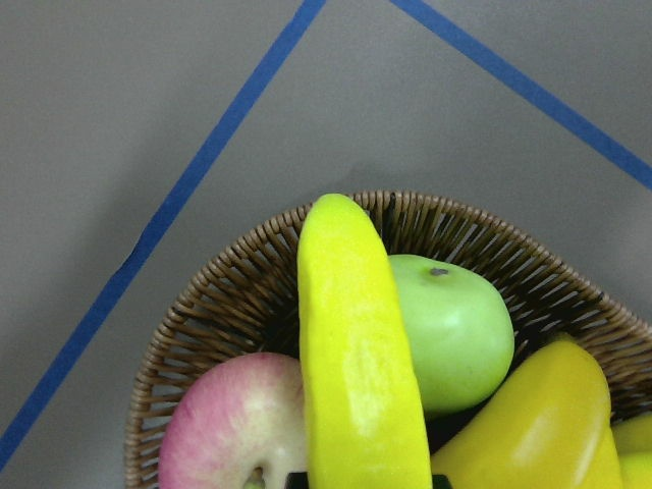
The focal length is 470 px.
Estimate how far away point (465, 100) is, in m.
0.25
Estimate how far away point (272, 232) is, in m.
0.21
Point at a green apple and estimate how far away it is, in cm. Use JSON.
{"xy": [455, 315], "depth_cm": 17.8}
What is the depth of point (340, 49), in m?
0.25
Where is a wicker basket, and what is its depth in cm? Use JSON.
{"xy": [236, 308], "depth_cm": 22.3}
